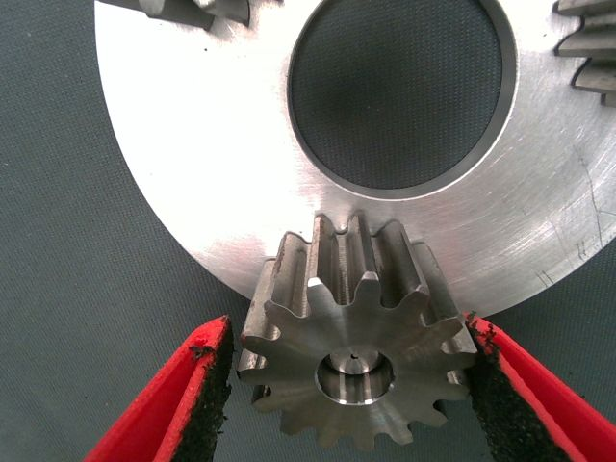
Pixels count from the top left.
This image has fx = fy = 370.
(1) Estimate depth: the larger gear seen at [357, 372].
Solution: 3 inches
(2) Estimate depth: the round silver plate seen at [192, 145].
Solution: 4 inches
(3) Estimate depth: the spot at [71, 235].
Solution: 4 inches
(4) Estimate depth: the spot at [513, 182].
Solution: 4 inches
